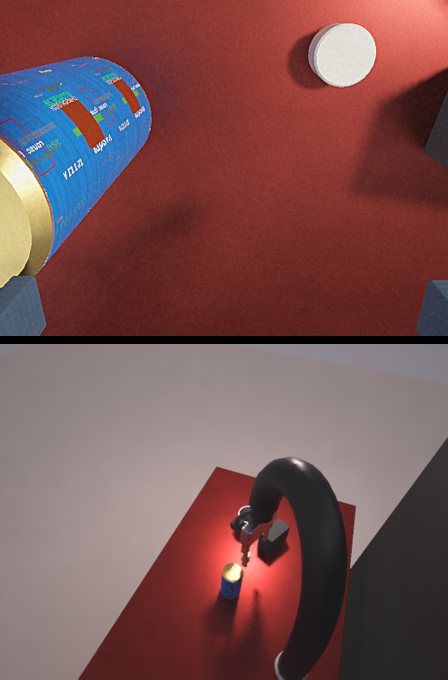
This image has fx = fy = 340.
Question: Estimate how far from the lens the cylinder at (342,53) is.
Answer: 6.7 inches.

Question: In three-dimensional space, how far apart are the cylinder at (342,53) and the can at (53,157)?
Answer: 5.5 inches.

Question: From where the camera sits, does the spot at (437,153) lie nearer than the can at (53,157)? Return a boolean.
Answer: False

Question: If I'm looking through this camera, how far away is the spot at (323,174)?
Answer: 8.7 inches.

